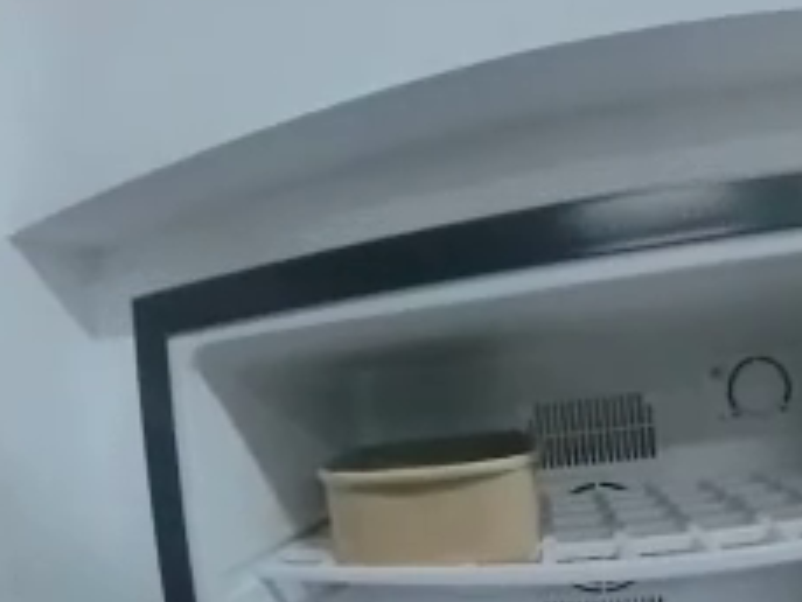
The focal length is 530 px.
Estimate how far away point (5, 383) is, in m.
0.68
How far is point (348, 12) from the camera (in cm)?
50.3
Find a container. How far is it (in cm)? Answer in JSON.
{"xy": [453, 502], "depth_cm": 21.8}
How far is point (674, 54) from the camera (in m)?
0.43
